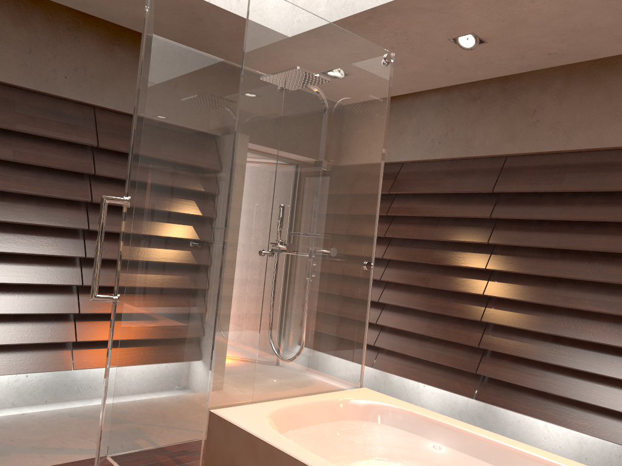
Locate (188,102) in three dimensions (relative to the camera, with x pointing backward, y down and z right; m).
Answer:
(-2.97, -0.72, -0.67)

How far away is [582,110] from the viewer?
3.59 meters

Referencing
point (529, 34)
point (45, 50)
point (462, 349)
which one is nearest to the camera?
point (529, 34)

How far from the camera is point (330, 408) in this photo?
2397 mm

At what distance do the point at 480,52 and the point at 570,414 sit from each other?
237 cm

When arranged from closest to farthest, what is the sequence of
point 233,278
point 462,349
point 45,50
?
point 233,278 < point 45,50 < point 462,349

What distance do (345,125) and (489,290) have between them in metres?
1.99

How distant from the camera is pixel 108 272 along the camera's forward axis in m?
3.78

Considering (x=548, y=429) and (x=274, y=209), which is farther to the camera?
(x=548, y=429)

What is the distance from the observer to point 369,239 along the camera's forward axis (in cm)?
269

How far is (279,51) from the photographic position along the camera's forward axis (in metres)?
2.26

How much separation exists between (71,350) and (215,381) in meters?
2.10

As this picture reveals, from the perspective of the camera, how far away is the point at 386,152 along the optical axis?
4.84m

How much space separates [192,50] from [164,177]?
28.6 inches

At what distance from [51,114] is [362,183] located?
221 cm

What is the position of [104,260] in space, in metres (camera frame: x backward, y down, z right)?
(-3.81, 0.20, -1.46)

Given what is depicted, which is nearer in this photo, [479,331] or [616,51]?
[616,51]

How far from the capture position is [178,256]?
2.97 meters

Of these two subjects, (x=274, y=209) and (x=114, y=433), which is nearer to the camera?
(x=274, y=209)

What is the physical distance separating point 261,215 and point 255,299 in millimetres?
349

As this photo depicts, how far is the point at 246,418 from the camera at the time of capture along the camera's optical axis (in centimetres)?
203

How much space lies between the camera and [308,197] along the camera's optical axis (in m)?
2.41

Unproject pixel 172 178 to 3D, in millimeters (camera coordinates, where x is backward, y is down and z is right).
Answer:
(-2925, -295, -754)
